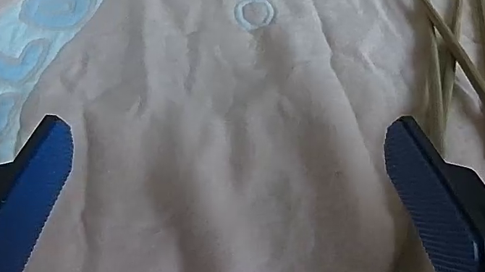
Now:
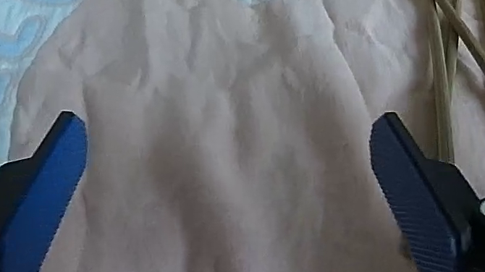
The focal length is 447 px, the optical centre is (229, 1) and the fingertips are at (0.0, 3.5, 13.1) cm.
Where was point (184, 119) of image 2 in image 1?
[181, 145]
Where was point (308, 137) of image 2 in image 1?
[302, 163]
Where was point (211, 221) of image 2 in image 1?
[203, 246]
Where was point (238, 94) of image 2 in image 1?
[234, 120]
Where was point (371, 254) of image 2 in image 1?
out of view
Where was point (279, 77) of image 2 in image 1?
[275, 103]
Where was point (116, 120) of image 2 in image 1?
[115, 144]
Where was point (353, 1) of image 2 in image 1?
[351, 25]
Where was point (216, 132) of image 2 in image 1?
[212, 158]
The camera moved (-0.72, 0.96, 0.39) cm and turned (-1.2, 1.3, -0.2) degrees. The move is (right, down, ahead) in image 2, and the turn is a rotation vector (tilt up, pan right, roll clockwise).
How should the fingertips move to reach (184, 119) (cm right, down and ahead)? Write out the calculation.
Same point in image 1: (181, 145)
Lens distortion: too large to triangulate
Depth ≈ 20.9 cm
Right of the camera ≈ -2.1 cm
Down from the camera ≈ 5.7 cm
From the fingertips = (right, down, depth) - fingertips = (-2.1, 5.7, 20.9) - (0.0, 3.5, 13.1) = (-2.1, 2.2, 7.8) cm
Between the fingers? no
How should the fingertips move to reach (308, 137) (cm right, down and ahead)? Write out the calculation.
Same point in image 1: (302, 163)
Lens distortion: significant, but it mostly cancels in the depth
With the camera's turn undone = (302, 163) rotated by (1.2, -1.3, 0.2) degrees = (291, 152)
Shift in x = 291 - 308 = -17 px
Pixels from centre = 291 - 229 = 62 px
Depth = (focal length · move right - pixels from centre · move ahead) / shift = (447 · (-0.72) - 62 · 0.39) / (-17) = (-321.84 - 24.18) / (-17) = -346.02 / (-17) = 20.4 cm
Right of the camera ≈ 3.8 cm
Down from the camera ≈ 6.4 cm
From the fingertips = (right, down, depth) - fingertips = (3.8, 6.4, 20.4) - (0.0, 3.5, 13.1) = (3.8, 2.9, 7.3) cm
Between the fingers? no
